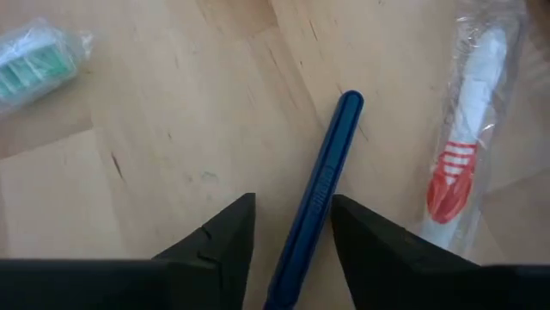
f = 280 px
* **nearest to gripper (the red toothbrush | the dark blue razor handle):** dark blue razor handle
